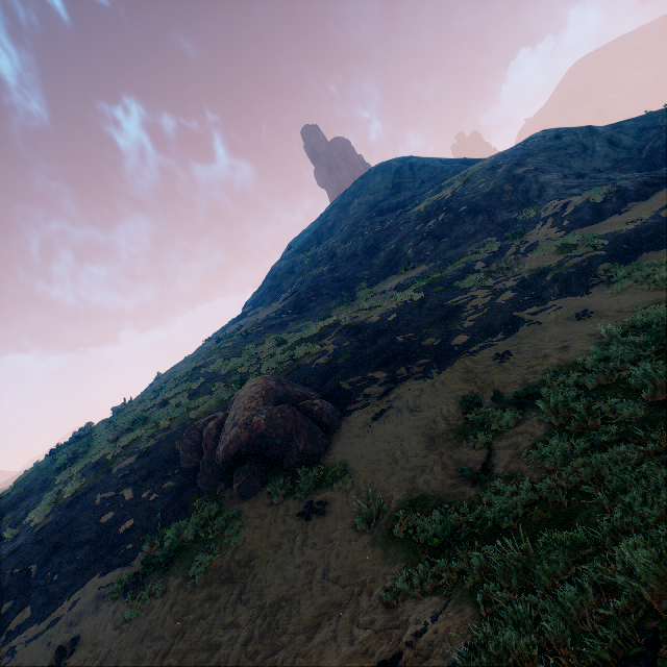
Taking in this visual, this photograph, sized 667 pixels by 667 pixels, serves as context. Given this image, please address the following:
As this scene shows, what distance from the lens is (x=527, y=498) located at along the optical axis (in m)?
4.22

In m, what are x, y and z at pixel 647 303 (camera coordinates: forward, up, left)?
(8.66, 0.77, -8.16)

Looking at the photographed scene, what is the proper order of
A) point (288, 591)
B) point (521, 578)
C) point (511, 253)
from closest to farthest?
1. point (521, 578)
2. point (288, 591)
3. point (511, 253)

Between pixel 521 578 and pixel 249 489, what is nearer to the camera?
pixel 521 578

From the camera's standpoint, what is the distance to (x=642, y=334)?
22.9 ft

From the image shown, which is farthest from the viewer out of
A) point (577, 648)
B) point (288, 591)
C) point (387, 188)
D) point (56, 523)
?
point (387, 188)

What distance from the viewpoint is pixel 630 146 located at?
2386cm

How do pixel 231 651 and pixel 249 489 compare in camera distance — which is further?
pixel 249 489

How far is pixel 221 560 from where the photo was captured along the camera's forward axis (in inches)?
293

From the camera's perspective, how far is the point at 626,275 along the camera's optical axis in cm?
1091

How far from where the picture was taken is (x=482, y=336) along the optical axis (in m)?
11.8

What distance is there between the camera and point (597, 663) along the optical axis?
1.65 m

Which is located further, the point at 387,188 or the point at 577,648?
the point at 387,188

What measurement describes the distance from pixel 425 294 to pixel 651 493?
13215 mm

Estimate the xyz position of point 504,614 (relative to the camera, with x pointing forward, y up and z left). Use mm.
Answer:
(2363, -1990, -1215)

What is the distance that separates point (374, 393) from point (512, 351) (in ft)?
14.5

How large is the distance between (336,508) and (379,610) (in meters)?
3.27

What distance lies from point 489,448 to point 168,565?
26.7 feet

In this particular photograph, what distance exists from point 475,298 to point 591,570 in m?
12.7

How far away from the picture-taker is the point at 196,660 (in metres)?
5.07

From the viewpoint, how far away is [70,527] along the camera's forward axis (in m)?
11.1

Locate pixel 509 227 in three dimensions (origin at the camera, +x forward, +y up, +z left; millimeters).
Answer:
(19438, 6165, -10235)

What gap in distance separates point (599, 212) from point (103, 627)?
910 inches
